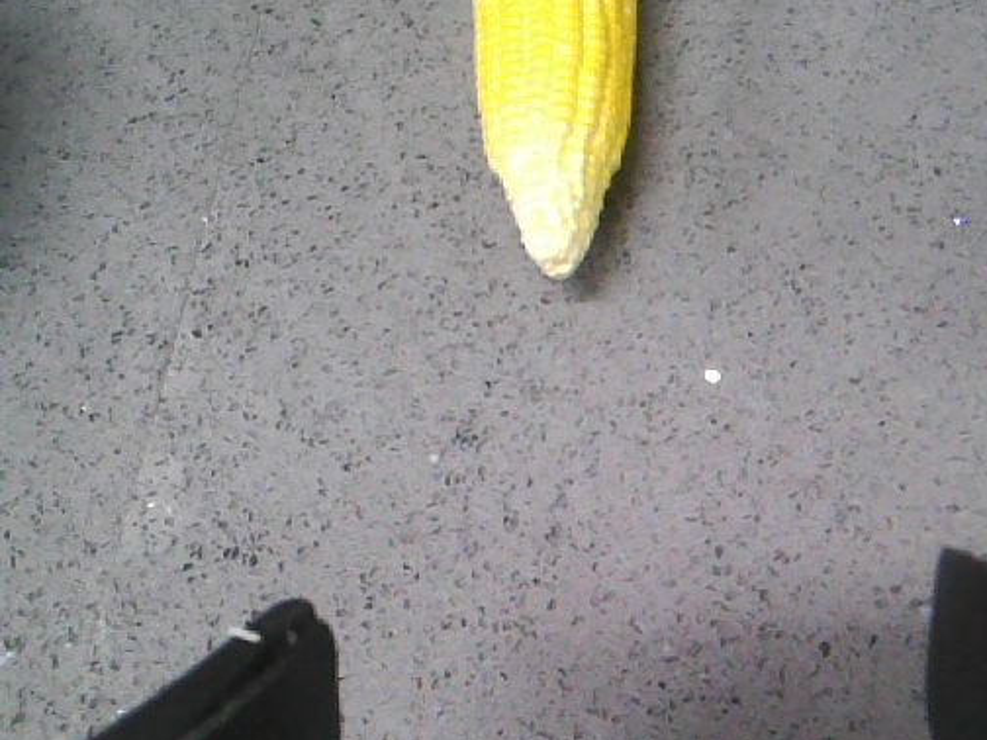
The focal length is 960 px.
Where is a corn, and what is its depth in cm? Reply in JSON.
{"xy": [555, 10], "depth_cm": 26.3}
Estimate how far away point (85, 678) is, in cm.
23.1
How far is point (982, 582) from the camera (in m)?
0.111
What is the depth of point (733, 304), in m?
0.272
